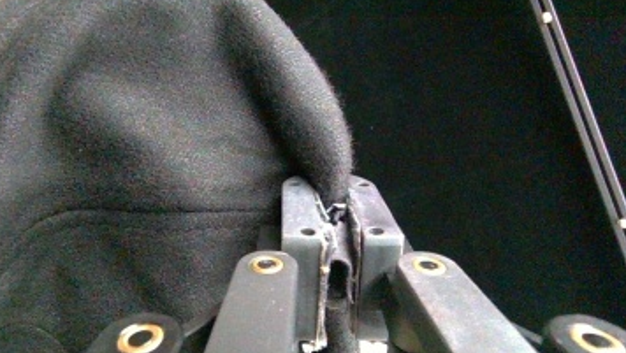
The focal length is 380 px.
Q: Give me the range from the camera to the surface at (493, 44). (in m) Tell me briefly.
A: The camera sees the surface at (493, 44) at a depth of 1.167 metres.
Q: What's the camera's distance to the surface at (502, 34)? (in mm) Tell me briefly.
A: Measured from the camera, the surface at (502, 34) is 1150 millimetres away.
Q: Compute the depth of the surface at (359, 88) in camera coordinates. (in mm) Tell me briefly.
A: From the lens, the surface at (359, 88) is about 1429 millimetres away.
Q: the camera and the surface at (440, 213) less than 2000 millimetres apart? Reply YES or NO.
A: YES
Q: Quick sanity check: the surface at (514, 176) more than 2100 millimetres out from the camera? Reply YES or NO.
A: NO
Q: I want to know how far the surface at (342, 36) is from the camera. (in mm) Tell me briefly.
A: Looking through the camera, the surface at (342, 36) is about 1457 millimetres away.
